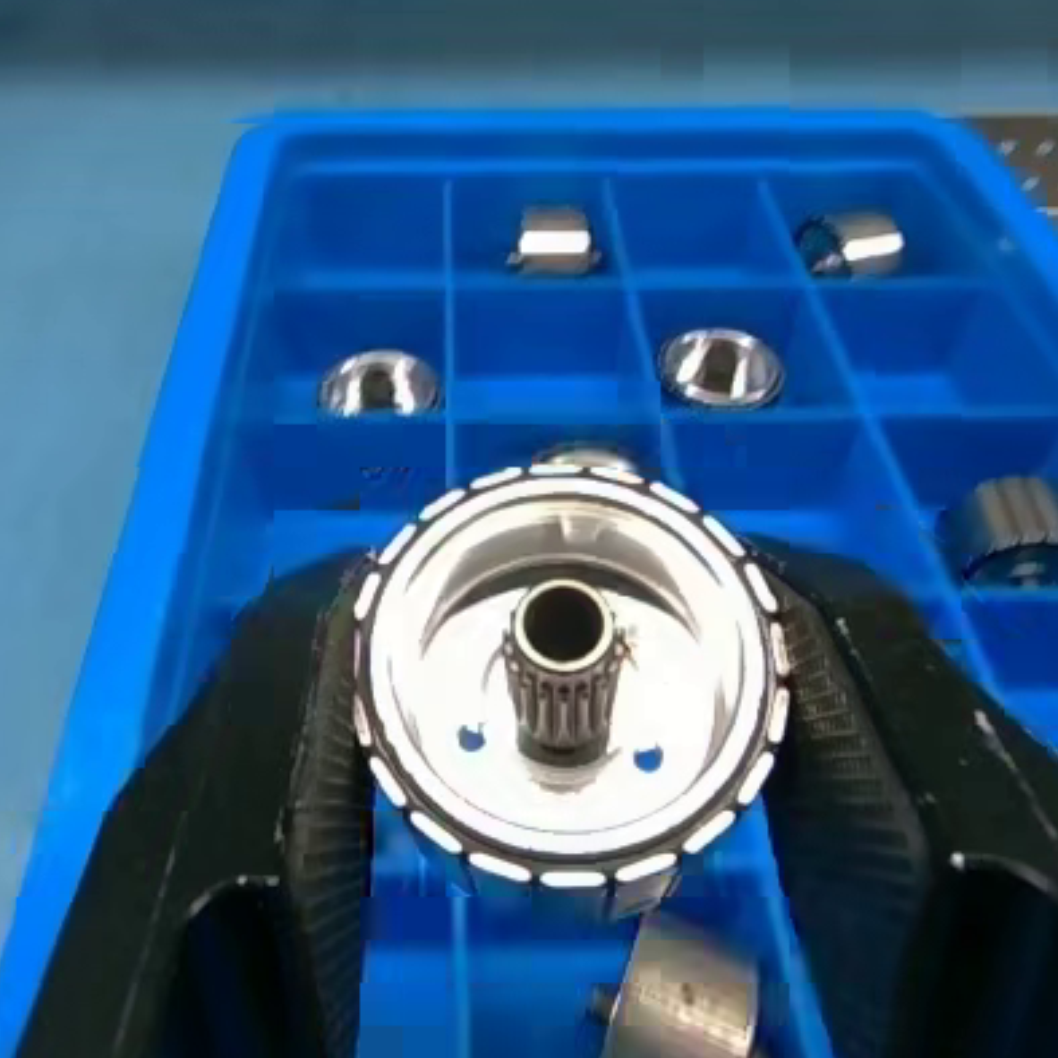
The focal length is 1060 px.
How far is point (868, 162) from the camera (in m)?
0.330
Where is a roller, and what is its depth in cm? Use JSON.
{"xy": [565, 683], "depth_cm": 7.6}
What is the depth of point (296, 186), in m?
0.319
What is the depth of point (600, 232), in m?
0.334
